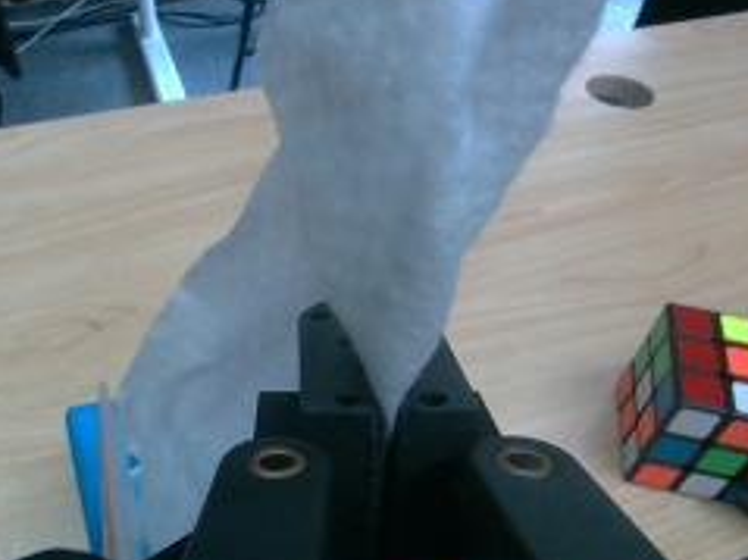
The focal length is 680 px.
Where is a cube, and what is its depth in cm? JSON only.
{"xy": [730, 405], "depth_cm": 24.7}
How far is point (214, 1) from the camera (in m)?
1.864
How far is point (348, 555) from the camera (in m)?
0.085
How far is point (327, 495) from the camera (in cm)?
6.7
